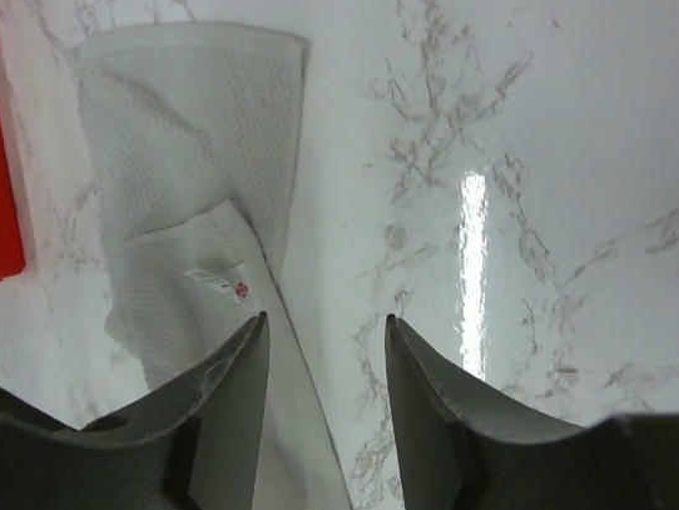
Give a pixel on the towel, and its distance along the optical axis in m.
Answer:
[184,133], 0.321 m

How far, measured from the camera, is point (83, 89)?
0.38m

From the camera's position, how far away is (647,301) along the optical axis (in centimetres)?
18.4

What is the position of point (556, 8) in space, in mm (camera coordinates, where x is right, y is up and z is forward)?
(81, 92, 184)

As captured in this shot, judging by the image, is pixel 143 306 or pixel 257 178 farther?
pixel 143 306

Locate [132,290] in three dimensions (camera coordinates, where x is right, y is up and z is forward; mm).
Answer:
(-162, -27, 379)

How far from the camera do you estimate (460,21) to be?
205mm

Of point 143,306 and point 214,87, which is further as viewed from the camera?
point 143,306

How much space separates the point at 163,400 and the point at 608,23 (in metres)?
0.19

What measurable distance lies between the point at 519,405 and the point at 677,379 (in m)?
0.14

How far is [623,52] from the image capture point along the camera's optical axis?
0.572 feet

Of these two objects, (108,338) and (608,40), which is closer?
(608,40)

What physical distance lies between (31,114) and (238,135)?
0.27 metres

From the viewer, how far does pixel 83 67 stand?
37.6 cm

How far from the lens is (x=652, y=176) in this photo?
0.578 feet

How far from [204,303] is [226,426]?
260 mm

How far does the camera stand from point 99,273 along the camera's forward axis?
1.383 ft

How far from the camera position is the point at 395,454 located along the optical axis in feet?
0.88
